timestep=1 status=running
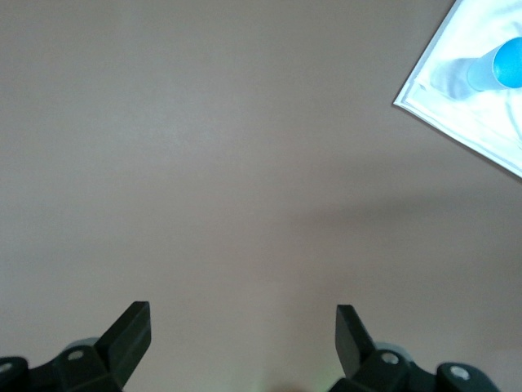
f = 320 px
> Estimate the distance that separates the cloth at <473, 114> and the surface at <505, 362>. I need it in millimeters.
518 millimetres
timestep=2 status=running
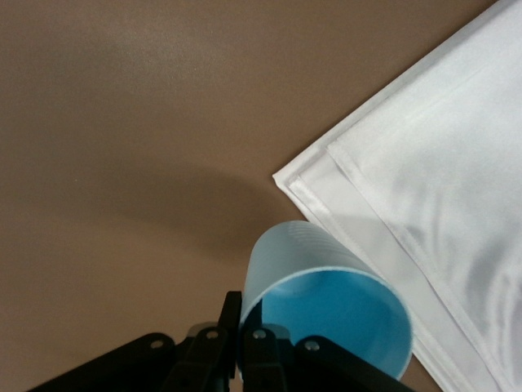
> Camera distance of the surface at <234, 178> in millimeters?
248 millimetres
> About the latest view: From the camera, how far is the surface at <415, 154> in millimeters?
229 millimetres
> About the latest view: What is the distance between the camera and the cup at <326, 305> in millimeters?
199 millimetres
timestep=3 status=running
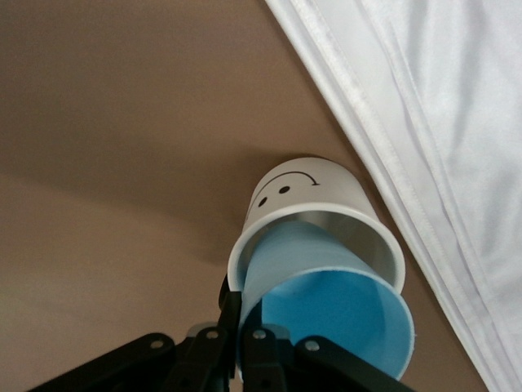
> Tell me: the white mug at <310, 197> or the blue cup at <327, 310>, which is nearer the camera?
The white mug
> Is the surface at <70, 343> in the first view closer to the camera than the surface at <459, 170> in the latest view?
No
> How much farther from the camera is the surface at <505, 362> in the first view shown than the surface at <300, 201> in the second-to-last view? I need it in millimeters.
414 millimetres
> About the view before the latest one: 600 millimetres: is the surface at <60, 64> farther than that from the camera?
No
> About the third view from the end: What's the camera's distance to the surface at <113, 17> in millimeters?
564 millimetres
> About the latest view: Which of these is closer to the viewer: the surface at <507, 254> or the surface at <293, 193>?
The surface at <293, 193>
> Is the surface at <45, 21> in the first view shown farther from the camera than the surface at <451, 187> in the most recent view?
Yes
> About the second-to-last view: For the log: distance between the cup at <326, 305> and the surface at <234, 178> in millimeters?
115 millimetres
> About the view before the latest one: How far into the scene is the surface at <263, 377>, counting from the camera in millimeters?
88 millimetres
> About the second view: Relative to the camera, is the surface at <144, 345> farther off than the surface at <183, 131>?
No
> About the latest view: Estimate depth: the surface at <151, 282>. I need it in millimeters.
289 millimetres
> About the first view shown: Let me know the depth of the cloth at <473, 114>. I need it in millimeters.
580 millimetres
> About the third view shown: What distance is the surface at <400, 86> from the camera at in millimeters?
199 millimetres
